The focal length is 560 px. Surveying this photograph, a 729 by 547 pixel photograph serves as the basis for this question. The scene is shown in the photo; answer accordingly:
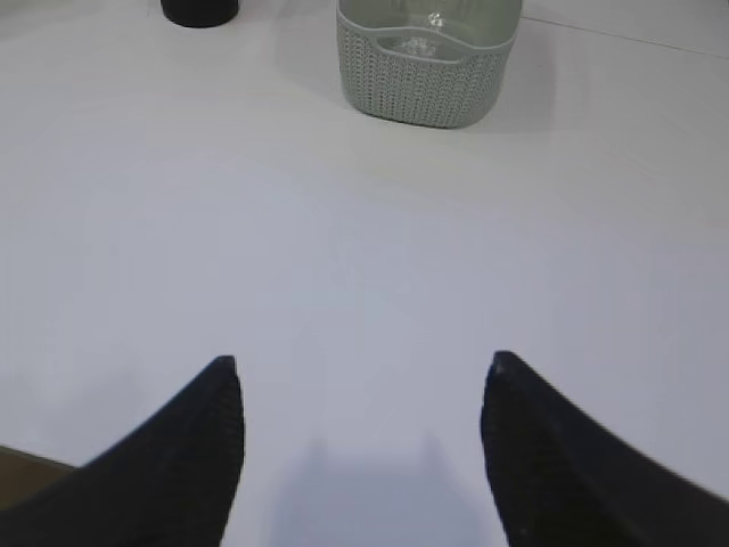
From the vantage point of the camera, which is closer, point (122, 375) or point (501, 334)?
point (122, 375)

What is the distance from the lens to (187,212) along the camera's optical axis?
16.61 inches

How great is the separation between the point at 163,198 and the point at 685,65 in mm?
544

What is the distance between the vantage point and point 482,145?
49.8 centimetres

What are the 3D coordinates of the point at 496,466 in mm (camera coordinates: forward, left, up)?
(112, -26, -43)

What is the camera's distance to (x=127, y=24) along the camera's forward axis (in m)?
0.567

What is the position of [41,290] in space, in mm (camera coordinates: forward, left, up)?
(372, 215, -26)

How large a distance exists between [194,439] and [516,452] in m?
0.055

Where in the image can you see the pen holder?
(199, 13)

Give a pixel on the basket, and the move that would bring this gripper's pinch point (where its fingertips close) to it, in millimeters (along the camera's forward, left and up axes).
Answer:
[427, 73], offset (331, -50, 169)

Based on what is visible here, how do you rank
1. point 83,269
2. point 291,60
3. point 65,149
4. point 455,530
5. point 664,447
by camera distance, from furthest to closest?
point 291,60
point 65,149
point 83,269
point 664,447
point 455,530

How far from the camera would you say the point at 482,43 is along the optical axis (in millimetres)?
581

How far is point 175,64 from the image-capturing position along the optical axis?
0.532m

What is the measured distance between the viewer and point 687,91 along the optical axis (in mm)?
569

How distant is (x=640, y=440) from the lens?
1.119 feet

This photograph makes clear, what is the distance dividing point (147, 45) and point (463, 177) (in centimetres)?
33.4

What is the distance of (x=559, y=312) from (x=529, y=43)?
340 millimetres

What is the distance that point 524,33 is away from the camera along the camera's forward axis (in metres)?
0.614
